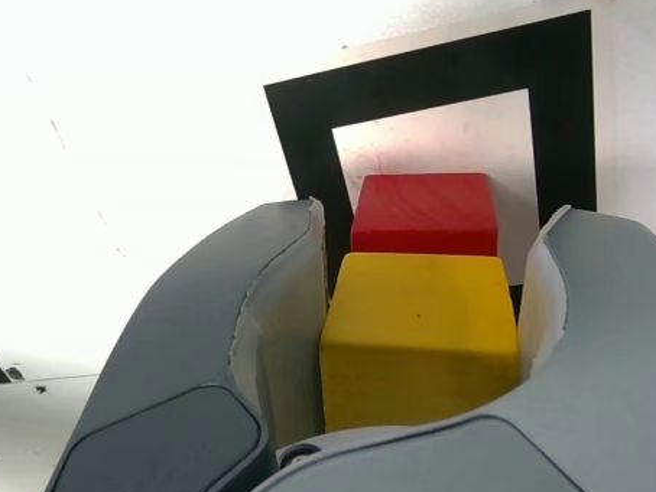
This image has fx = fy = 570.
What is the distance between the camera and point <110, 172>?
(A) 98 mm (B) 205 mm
B
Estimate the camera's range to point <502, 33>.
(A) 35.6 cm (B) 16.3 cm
B
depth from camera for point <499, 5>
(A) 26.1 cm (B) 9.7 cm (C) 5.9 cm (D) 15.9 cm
D
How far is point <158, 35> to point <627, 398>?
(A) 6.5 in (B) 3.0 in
A
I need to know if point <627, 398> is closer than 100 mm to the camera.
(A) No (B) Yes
B
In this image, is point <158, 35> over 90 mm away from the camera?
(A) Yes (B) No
A
